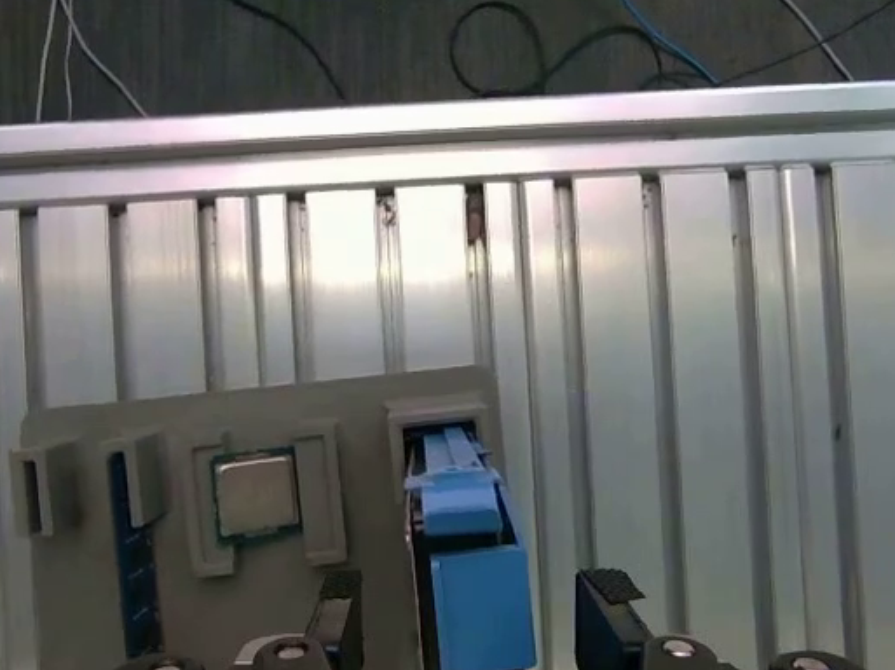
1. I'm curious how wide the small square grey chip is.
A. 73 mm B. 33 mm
B
